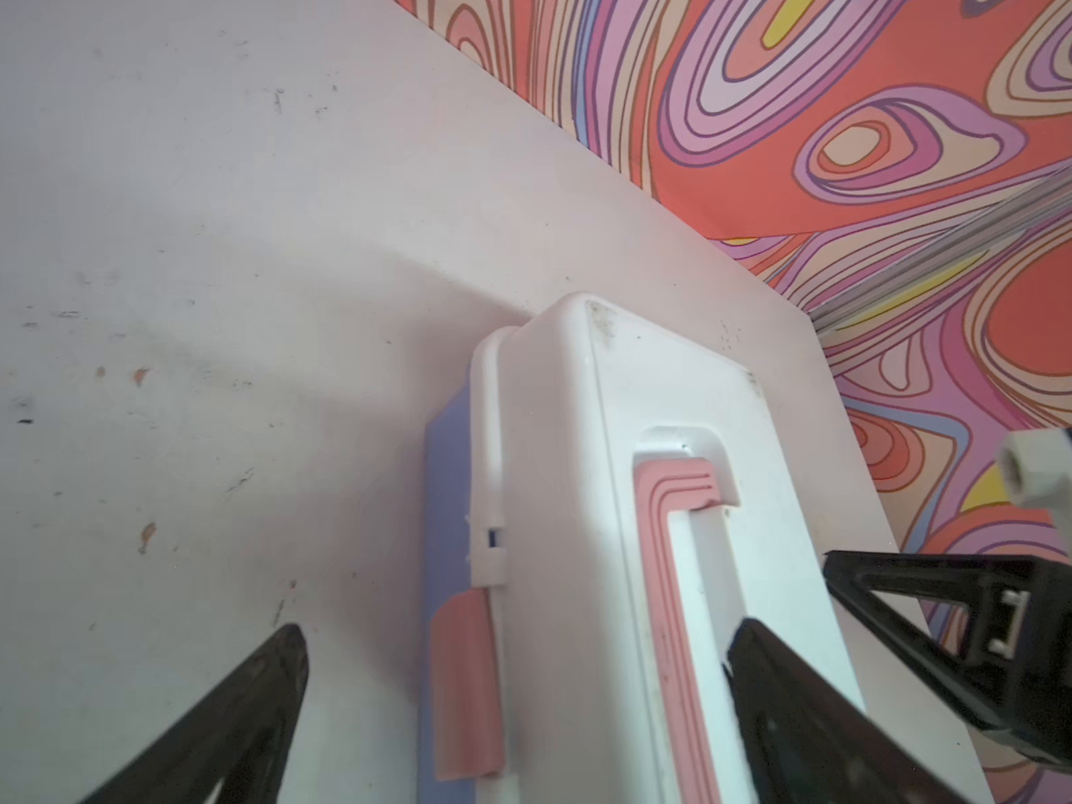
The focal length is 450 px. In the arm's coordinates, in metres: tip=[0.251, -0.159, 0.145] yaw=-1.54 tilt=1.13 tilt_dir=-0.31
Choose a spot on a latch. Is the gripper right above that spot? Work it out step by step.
Latch: at (467, 683)
Going straight down, the gripper lands at: (323, 674)
Error right in the image ≈ 0.023 m
Error up in the image ≈ -0.004 m
Image right, in the arm's axes = (cos(yaw), sin(yaw)) = (cos(-1.54), sin(-1.54)) = (0.031, -1.000)
Image up, in the arm's axes = (-sin(yaw), cos(yaw)) = (1.000, 0.031)
Move = error right × image right + error up × image up = 0.023 × (0.031, -1.000) + (-0.004) × (1.000, 0.031) = (-0.003, -0.023) m
Goal = tip + move = (0.251, -0.159) + (-0.003, -0.023) = (0.248, -0.182) m
Length of the move = √((-0.003)² + (-0.023)²) = 0.023 m
Lined up (within 0.02 m)? 0.023 ≥ 0.02, so no
